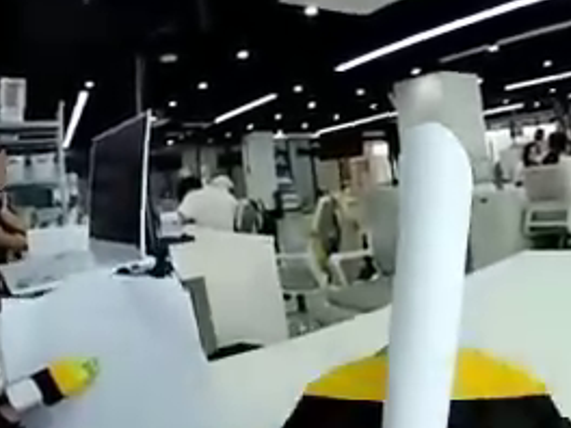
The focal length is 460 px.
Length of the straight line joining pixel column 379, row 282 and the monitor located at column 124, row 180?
195 centimeters

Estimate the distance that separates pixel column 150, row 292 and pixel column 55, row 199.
449 centimeters

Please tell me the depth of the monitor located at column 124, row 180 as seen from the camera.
83 centimeters

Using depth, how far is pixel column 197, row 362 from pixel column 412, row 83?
520 centimeters

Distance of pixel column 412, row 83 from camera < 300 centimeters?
no

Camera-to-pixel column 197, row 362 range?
40 centimeters

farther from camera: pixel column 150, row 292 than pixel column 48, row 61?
no

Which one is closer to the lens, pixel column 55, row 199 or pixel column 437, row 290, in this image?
pixel column 437, row 290

